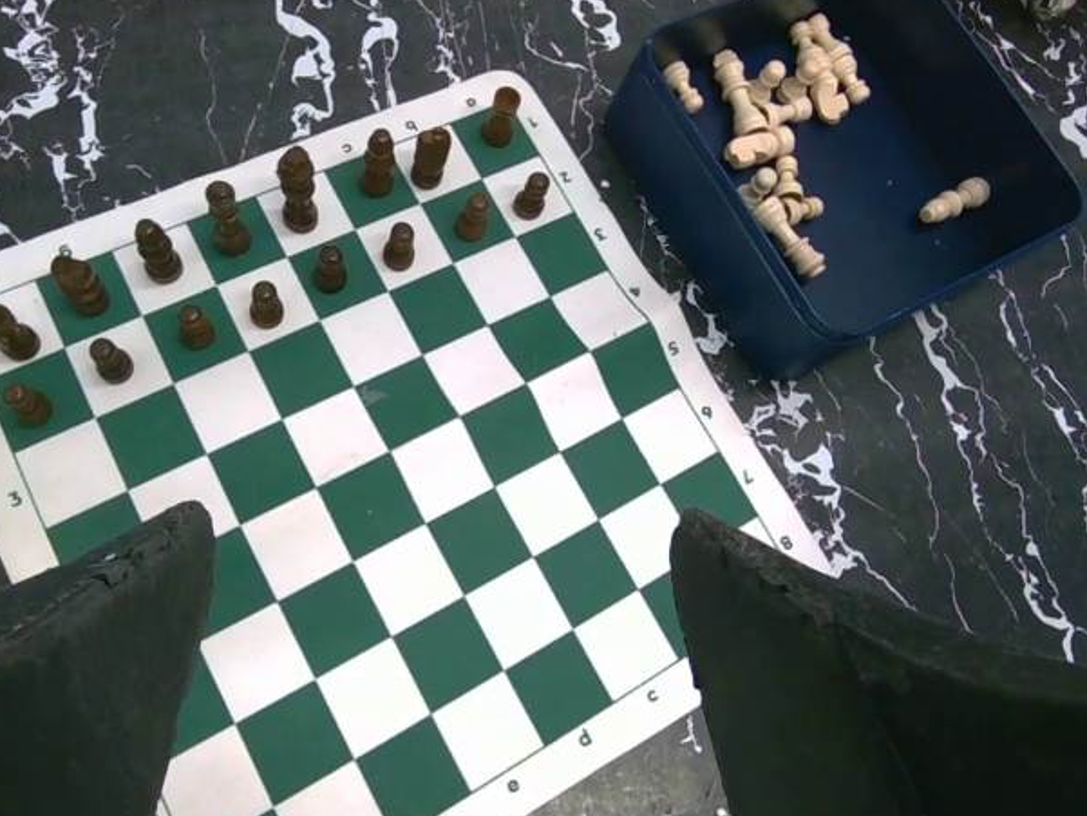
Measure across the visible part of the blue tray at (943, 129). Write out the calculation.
Actual size: about 19.8 cm
Edge pixels: (674, 245), (983, 56)
Apparent size = sqrt((983 - 674)^2 + (245 - 56)^2) = 362 px
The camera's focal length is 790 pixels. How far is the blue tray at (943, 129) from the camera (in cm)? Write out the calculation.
Depth = focal length * actual size / apparent size = 790 * 19.8 / 362 = 43.2 cm
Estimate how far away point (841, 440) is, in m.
0.403
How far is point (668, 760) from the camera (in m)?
0.347
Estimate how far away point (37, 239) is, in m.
0.366
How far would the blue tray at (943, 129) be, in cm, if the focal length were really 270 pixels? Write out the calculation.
Depth = focal length * actual size / apparent size = 270 * 19.8 / 362 = 14.8 cm
